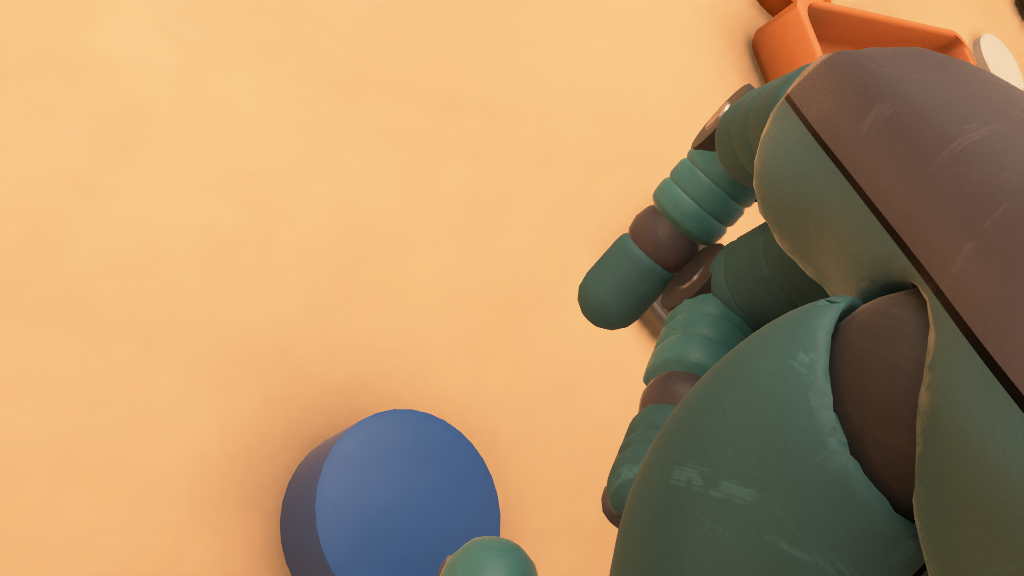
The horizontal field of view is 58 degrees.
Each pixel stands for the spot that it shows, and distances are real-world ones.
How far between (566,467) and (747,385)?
0.613 feet

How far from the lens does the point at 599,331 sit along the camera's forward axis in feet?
0.968

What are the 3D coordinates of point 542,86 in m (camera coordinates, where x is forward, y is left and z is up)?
(0.322, -0.011, 0.070)

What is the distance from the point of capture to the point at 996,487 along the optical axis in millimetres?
62

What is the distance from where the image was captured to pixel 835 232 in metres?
0.098

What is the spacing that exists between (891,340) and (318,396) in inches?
6.82

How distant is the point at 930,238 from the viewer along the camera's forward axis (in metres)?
0.082

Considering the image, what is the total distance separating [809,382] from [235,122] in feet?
0.654

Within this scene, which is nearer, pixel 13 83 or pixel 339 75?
pixel 13 83

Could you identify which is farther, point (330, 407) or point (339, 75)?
point (339, 75)

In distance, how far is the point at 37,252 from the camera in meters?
0.204

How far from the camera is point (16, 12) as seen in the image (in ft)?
0.727

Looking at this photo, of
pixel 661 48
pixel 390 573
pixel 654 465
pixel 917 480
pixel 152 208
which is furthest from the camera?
pixel 661 48

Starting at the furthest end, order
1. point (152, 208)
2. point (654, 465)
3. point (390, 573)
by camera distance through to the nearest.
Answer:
point (152, 208)
point (390, 573)
point (654, 465)

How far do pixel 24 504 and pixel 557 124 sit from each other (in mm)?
202

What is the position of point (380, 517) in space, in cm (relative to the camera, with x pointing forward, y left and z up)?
(20.4, 2.9, -5.1)

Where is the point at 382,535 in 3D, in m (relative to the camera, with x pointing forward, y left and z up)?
(0.203, 0.028, -0.054)

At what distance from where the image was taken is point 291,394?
0.744 feet

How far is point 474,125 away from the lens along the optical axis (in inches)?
11.67

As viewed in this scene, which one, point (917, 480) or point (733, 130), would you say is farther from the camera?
point (733, 130)

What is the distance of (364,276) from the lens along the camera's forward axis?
251 millimetres

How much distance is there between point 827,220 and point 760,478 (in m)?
0.032

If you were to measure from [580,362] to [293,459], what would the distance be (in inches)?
3.91
